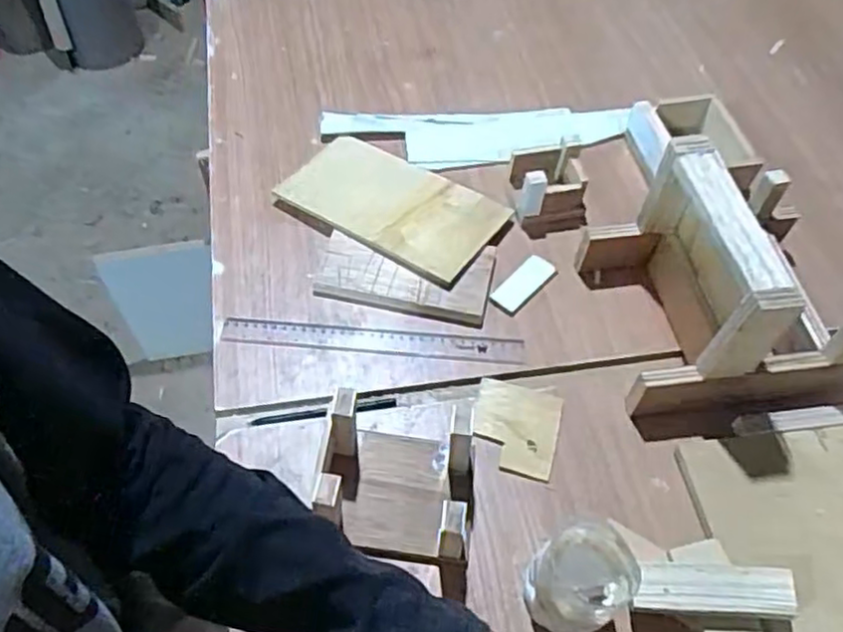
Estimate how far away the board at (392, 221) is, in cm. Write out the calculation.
Opposite edges: (307, 161), (481, 252)
Real size: about 22.2 cm
Size in the image = sqrt((481 - 307)^2 + (252 - 161)^2) = 196 px
Focal length: about 680 px
Depth = focal length * real size / size in the image = 680 * 22.2 / 196 = 77.0 cm
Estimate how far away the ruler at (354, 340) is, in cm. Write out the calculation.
Opposite edges: (222, 329), (524, 353)
Real size: about 30.4 cm
Size in the image = sqrt((524 - 222)^2 + (353 - 329)^2) = 303 px
Depth = focal length * real size / size in the image = 680 * 30.4 / 303 = 68.2 cm
